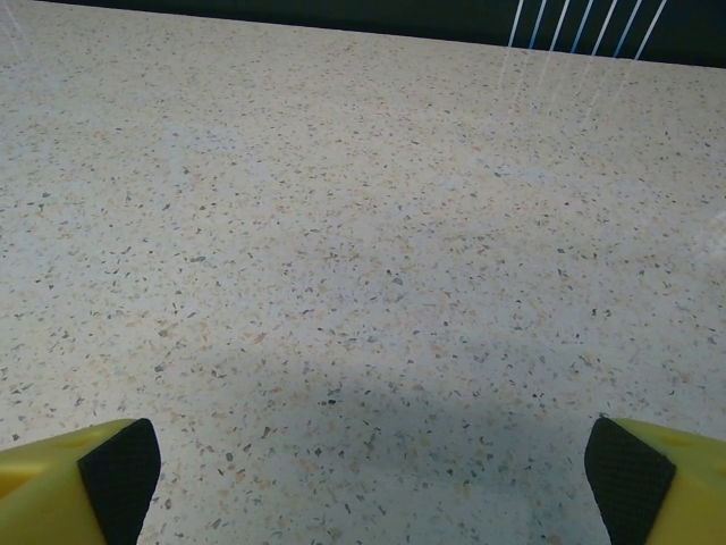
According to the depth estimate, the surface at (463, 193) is 26.3 cm from the camera.
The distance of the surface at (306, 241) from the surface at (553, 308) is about 12.8 cm.
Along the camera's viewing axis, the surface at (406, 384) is 18.5 cm out.
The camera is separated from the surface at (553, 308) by 21.2 cm.
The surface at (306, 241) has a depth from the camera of 23.5 cm.
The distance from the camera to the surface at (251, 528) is 15.0 cm.
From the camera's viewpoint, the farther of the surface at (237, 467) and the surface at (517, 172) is the surface at (517, 172).
